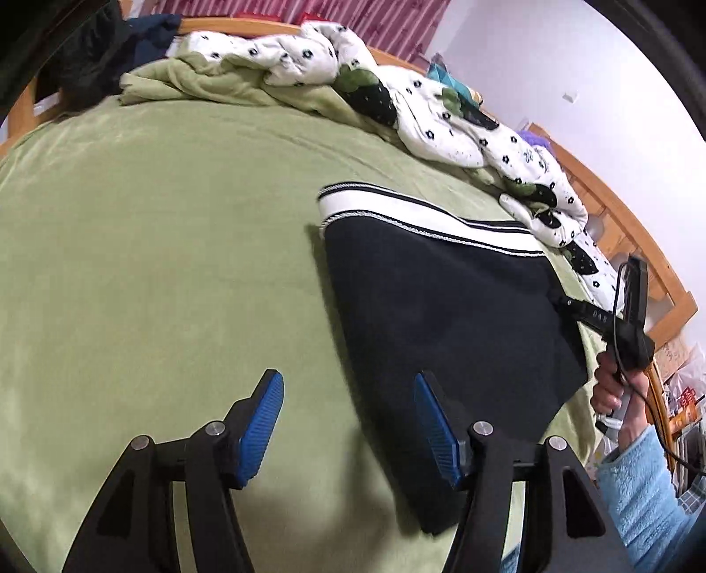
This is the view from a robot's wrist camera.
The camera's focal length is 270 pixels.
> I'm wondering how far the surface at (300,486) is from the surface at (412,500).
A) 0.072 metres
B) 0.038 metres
A)
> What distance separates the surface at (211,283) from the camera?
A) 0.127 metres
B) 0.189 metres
B)
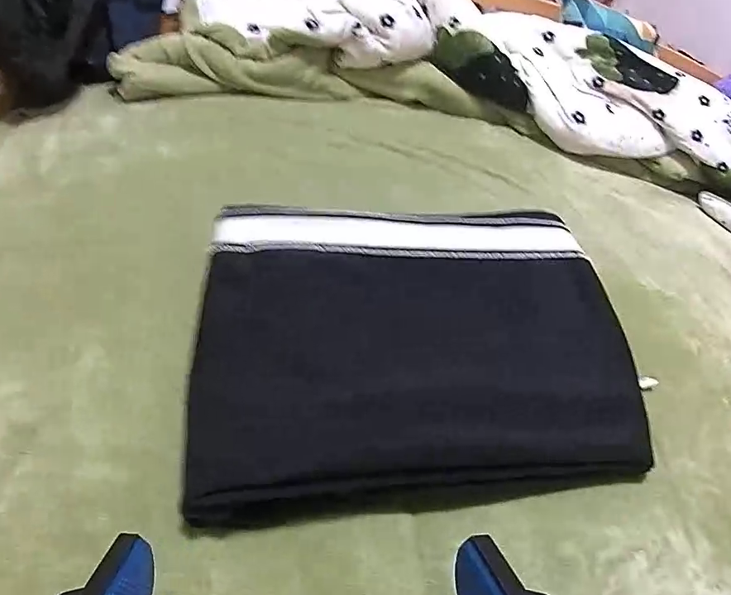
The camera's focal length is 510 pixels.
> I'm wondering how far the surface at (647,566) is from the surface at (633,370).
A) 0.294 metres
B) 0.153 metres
B)
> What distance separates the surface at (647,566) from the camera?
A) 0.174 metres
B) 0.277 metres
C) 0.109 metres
B)
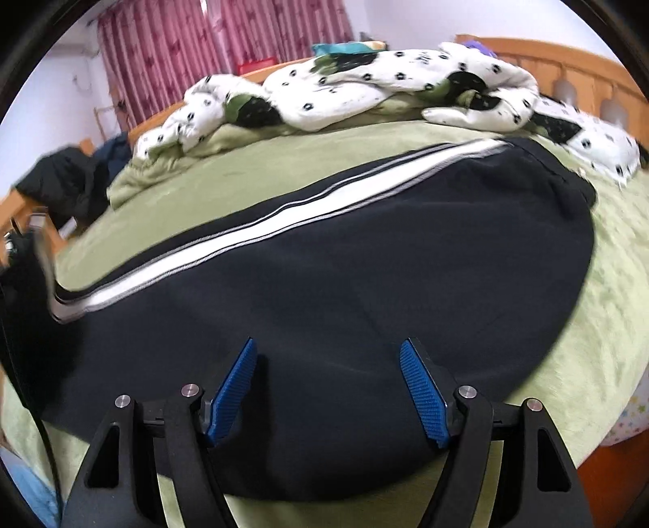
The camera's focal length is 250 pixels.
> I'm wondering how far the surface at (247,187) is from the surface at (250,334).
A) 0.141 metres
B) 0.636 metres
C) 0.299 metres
C)
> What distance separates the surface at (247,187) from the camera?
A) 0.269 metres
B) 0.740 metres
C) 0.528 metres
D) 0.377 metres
D)
